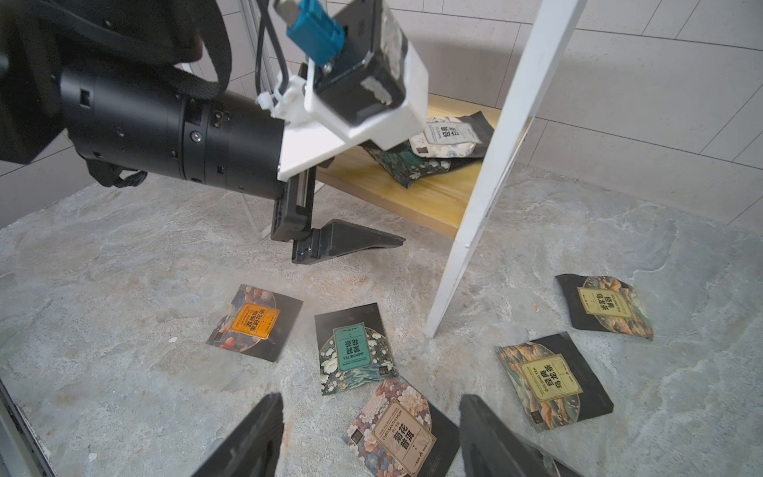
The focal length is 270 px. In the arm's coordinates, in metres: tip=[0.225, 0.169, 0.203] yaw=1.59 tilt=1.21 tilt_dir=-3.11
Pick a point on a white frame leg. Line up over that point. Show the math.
White frame leg: at (554, 22)
Where the gripper would land: (378, 474)
Error right in the picture ≈ 0.072 m
Error up in the picture ≈ 0.104 m
Picture right, in the arm's axes = (cos(yaw), sin(yaw)) = (cos(1.59), sin(1.59)) = (-0.019, 1.000)
Picture up, in the arm's axes = (-sin(yaw), cos(yaw)) = (-1.000, -0.019)
Move = error right · picture right + error up · picture up = 0.072 · (-0.019, 1.000) + 0.104 · (-1.000, -0.019) = (-0.105, 0.070) m
Goal = tip + move = (0.225, 0.169) + (-0.105, 0.070) = (0.120, 0.239) m
Length of the move = √((-0.105)² + 0.070²) = 0.126 m
Lined up before moving (within 0.02 m)? 0.126 ≥ 0.02, so no
